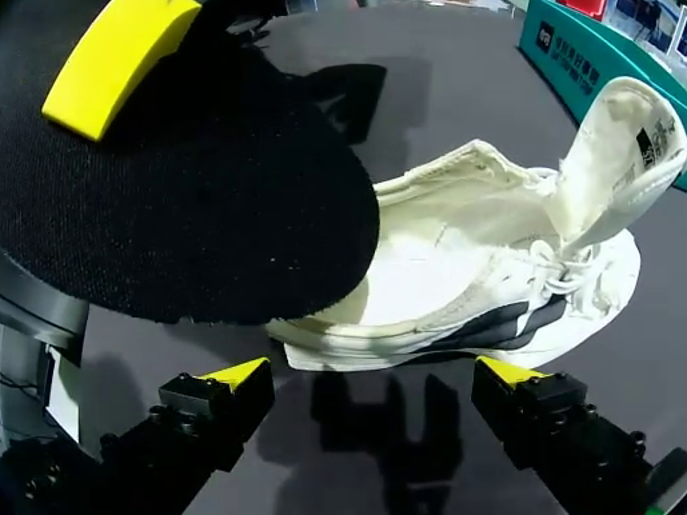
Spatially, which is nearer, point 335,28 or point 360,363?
point 360,363

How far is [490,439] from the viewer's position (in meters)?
0.143

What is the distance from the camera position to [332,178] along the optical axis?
87 mm

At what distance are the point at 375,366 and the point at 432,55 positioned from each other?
1.542 ft

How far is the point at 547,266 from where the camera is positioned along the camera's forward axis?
0.308ft

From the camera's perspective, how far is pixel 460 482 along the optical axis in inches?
5.22

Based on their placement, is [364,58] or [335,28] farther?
[335,28]

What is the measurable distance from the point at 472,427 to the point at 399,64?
46.0 centimetres

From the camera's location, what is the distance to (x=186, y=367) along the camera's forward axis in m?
0.195

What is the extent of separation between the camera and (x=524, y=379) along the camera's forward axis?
0.075 m

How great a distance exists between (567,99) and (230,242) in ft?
1.557

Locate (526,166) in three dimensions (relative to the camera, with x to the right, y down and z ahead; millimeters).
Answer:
(187, -97, 238)

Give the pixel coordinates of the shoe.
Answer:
(474, 276)

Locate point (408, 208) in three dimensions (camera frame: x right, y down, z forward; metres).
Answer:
(0.034, -0.026, 0.147)

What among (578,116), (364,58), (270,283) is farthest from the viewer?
(364,58)

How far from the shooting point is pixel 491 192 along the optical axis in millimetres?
124

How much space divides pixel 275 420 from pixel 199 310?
15.4cm

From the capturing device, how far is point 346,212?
8.9 cm
